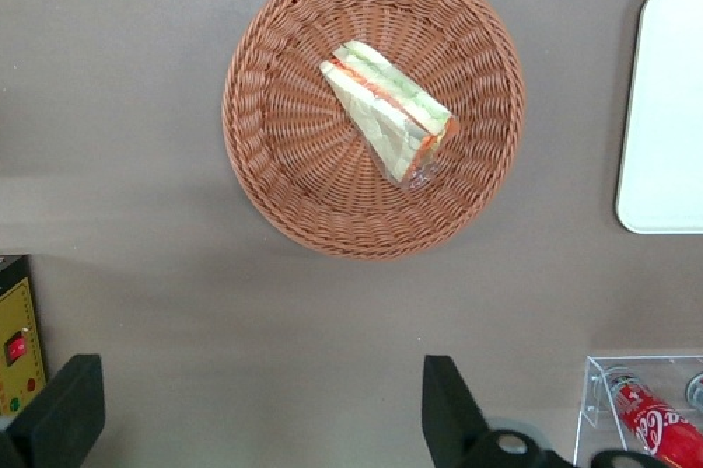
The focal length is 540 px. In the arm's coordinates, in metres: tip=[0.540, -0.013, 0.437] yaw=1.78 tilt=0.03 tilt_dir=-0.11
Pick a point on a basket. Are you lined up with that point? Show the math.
Basket: pixel (276, 147)
Going straight down, the gripper lands at: (297, 162)
Offset right in the picture ≈ -0.021 m
Offset up in the picture ≈ 0.016 m
Picture right, in the arm's axes = (cos(yaw), sin(yaw)) = (cos(1.78), sin(1.78)) = (-0.208, 0.978)
Picture up, in the arm's axes = (-sin(yaw), cos(yaw)) = (-0.978, -0.208)
Move = offset right * picture right + offset up * picture up = -0.021 * (-0.208, 0.978) + 0.016 * (-0.978, -0.208) = (-0.011, -0.024) m
Target = tip + move = (0.540, -0.013) + (-0.011, -0.024) = (0.529, -0.037) m
Length of the move = sqrt((-0.011)^2 + (-0.024)^2) = 0.026 m
Lined up (within 0.02 m)? 0.026 >= 0.02, so no
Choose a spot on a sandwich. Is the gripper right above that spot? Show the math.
Sandwich: pixel (390, 114)
Going straight down, the gripper lands at: (297, 162)
Offset right in the picture ≈ 0.083 m
Offset up in the picture ≈ 0.056 m
Picture right, in the arm's axes = (cos(yaw), sin(yaw)) = (cos(1.78), sin(1.78)) = (-0.208, 0.978)
Picture up, in the arm's axes = (-sin(yaw), cos(yaw)) = (-0.978, -0.208)
Move = offset right * picture right + offset up * picture up = 0.083 * (-0.208, 0.978) + 0.056 * (-0.978, -0.208) = (-0.072, 0.070) m
Target = tip + move = (0.540, -0.013) + (-0.072, 0.070) = (0.468, 0.057) m
Length of the move = sqrt((-0.072)^2 + 0.070^2) = 0.100 m
Lined up (within 0.02 m)? 0.100 >= 0.02, so no
